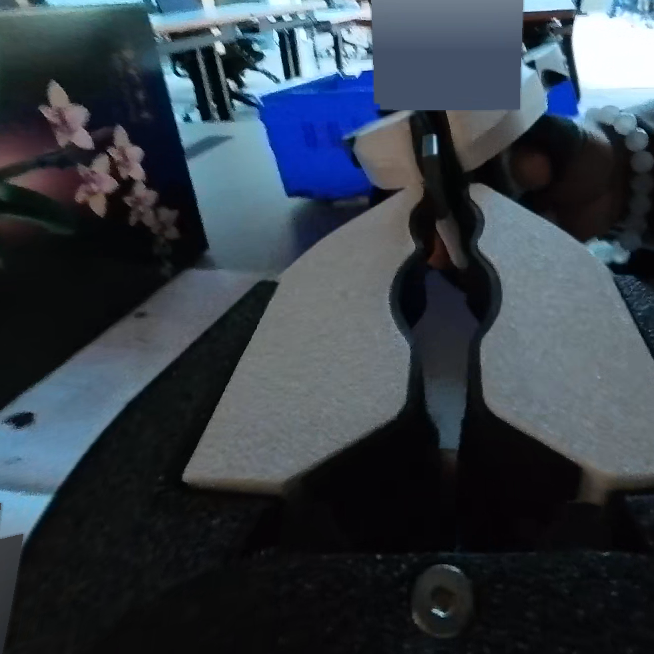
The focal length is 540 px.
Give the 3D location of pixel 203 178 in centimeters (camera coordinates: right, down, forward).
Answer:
(-13.6, -17.9, 64.8)

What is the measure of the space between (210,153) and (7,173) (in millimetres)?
467

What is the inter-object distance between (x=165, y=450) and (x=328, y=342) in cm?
2.5

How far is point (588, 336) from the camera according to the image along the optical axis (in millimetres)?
78

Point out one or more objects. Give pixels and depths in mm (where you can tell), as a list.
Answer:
- bead bracelet (634, 162)
- blue bin (316, 135): 474 mm

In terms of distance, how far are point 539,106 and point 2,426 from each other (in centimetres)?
29.7

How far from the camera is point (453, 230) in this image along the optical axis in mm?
128

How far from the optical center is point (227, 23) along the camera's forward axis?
2770 mm

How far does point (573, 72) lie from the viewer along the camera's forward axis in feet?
6.679

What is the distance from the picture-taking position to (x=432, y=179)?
0.402 ft

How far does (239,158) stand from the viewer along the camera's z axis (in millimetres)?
708

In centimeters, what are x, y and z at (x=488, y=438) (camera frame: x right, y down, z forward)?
(2.2, 1.4, 7.2)

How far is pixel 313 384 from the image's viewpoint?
81 mm

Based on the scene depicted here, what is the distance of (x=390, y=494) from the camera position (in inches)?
9.00
